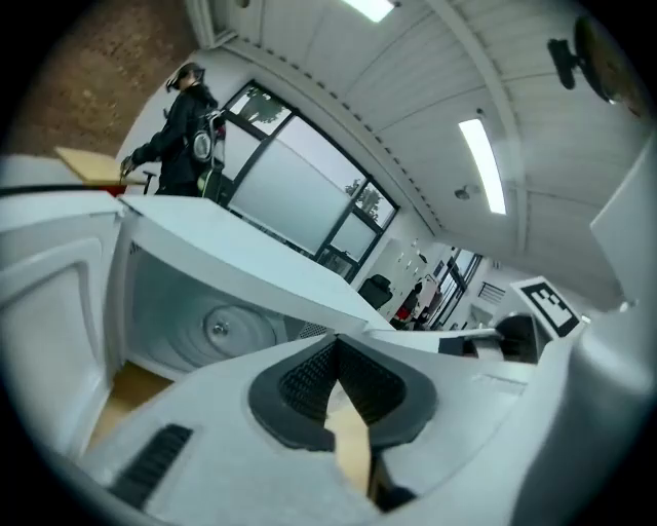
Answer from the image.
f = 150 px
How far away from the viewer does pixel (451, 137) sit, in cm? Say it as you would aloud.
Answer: One hundred twenty-six centimetres
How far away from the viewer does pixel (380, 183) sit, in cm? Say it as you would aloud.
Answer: Two hundred seventy-seven centimetres
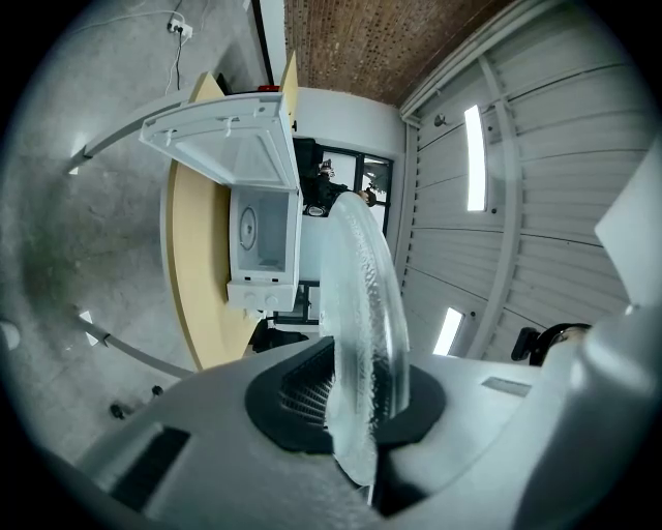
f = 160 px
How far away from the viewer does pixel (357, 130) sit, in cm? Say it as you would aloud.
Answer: Two hundred forty-five centimetres
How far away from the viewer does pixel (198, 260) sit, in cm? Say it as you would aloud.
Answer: Thirty-four centimetres
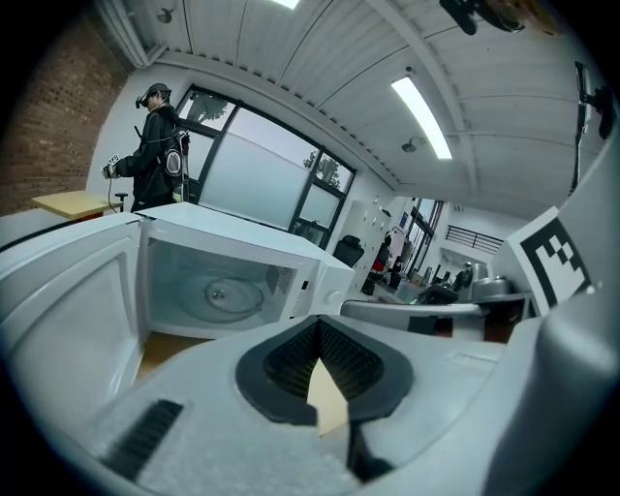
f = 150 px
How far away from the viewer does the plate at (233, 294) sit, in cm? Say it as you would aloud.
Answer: Forty centimetres
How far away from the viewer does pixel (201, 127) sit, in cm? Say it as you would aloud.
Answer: One hundred sixty-seven centimetres
